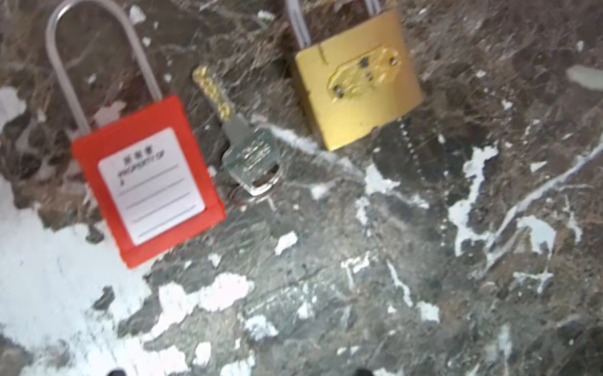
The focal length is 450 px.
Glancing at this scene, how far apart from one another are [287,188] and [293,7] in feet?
0.224

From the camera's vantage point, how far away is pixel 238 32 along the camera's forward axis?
16.9 centimetres

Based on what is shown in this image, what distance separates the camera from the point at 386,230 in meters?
0.212

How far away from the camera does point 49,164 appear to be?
0.489ft

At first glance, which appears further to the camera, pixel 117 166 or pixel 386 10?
pixel 386 10

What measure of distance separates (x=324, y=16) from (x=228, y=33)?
0.042 meters

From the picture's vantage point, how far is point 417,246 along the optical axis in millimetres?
220

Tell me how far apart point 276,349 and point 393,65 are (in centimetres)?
12.1

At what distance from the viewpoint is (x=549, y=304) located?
260 millimetres

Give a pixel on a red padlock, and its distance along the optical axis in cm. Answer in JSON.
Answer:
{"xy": [149, 186], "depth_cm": 14.6}

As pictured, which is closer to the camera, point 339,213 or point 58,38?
point 58,38

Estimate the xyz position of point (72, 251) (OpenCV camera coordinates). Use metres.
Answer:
(-0.085, 0.022, 0.157)

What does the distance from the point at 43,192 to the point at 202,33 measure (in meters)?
0.081

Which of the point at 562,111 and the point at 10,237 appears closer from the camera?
the point at 10,237

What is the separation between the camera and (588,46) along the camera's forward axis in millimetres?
244

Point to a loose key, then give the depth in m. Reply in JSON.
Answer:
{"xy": [238, 136], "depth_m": 0.174}

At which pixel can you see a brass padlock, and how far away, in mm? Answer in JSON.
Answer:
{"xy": [358, 79], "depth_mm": 175}

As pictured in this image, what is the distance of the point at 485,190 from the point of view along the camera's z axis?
0.758 feet

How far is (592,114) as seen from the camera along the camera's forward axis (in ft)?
0.826

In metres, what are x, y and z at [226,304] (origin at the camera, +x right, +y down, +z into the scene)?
(-0.032, 0.044, 0.186)
